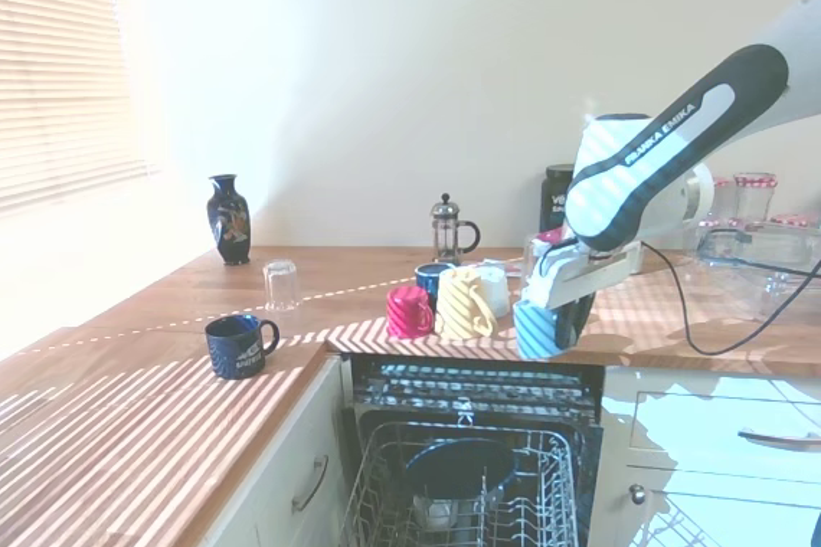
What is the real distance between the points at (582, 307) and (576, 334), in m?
0.05
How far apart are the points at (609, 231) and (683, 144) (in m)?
0.11
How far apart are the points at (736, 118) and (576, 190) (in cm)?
17.1
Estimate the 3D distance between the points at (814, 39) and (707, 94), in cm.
8.0
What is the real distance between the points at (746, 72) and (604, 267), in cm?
36.4
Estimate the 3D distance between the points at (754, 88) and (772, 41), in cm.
4.2
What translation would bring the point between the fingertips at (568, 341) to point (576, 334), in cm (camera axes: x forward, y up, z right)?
-1.6, 1.2, 0.8
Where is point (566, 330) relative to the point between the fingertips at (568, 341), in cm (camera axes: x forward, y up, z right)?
-2.3, 1.9, -1.1
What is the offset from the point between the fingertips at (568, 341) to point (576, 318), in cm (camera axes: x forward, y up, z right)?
-3.9, 3.6, -0.1
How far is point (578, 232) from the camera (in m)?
0.66
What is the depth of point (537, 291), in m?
0.79
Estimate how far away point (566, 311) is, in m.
0.86
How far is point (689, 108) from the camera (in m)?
0.54
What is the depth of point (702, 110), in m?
0.53
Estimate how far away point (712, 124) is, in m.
0.52
